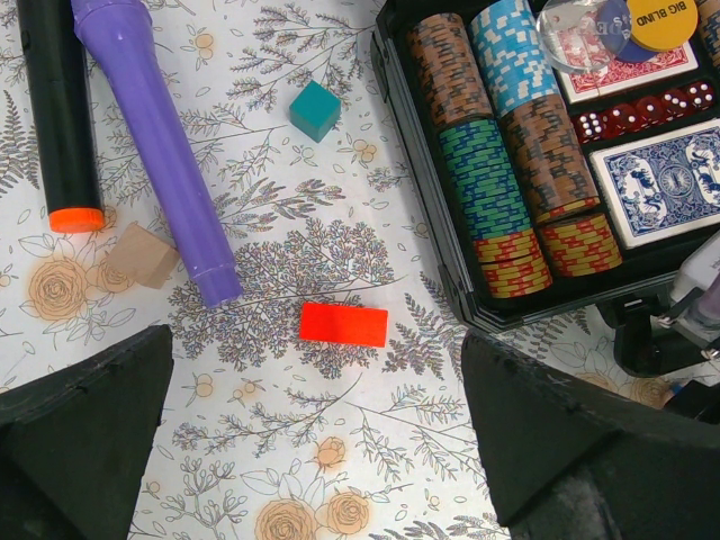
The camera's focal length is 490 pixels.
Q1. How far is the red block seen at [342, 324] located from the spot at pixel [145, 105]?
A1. 7.4 in

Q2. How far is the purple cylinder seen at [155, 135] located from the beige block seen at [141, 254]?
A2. 3.0 in

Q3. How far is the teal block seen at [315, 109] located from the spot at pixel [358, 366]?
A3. 6.7 in

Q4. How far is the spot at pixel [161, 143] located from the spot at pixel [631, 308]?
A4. 12.0 in

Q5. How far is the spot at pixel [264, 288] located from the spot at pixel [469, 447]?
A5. 6.7 in

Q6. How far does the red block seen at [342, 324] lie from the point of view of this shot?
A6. 12.2 in

